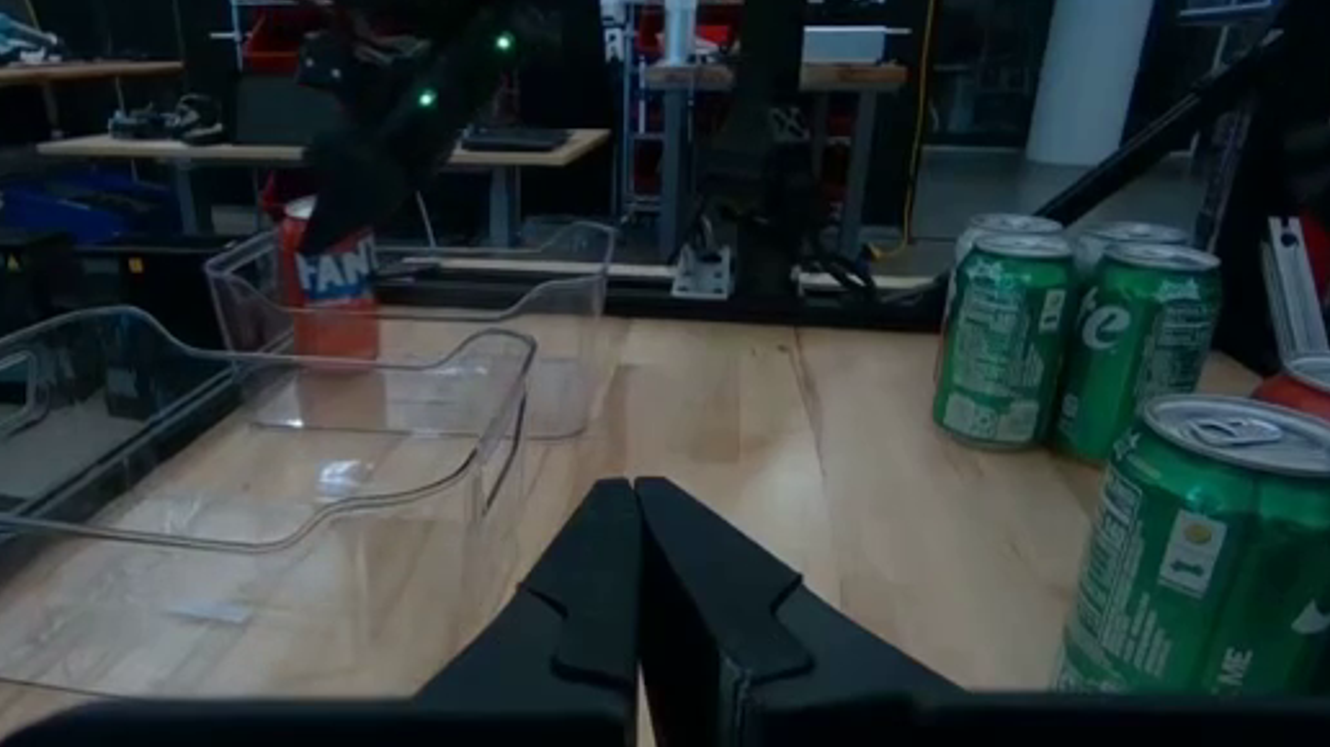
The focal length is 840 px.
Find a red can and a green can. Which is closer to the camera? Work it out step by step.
Red can: pixel (326, 279), depth: about 60.3 cm
Green can: pixel (1225, 547), depth: about 24.0 cm
Comparison: 24.0 < 60.3
Answer: green can
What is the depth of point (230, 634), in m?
0.361
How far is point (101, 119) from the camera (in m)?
3.660
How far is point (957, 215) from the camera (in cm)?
432.6
